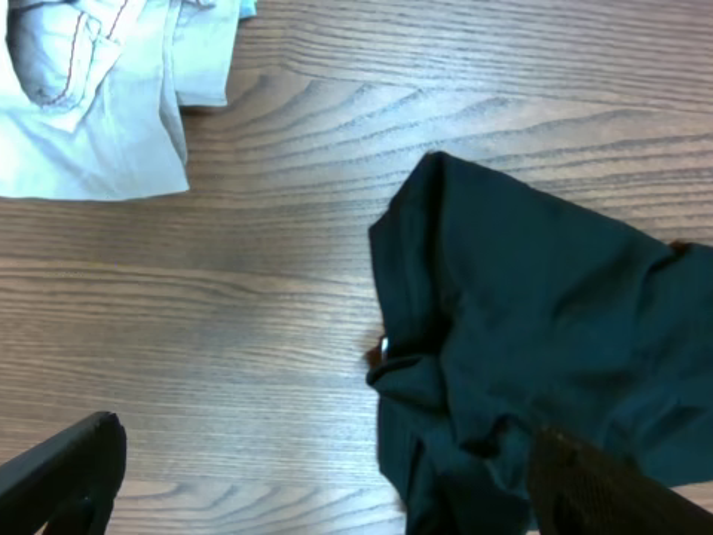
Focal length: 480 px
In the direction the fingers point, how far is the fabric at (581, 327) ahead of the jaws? ~20.4 centimetres
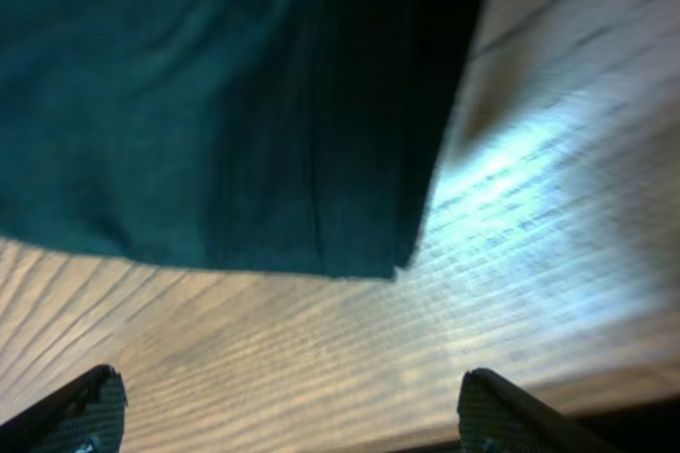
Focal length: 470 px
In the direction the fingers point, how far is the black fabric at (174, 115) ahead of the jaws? ~5.3 centimetres
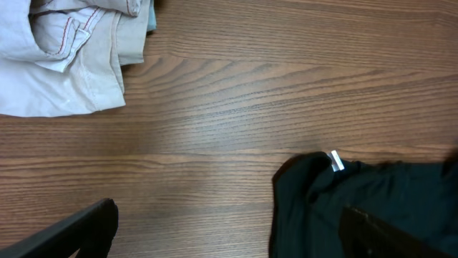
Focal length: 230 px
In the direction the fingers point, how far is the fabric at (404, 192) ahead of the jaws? ~20.9 centimetres
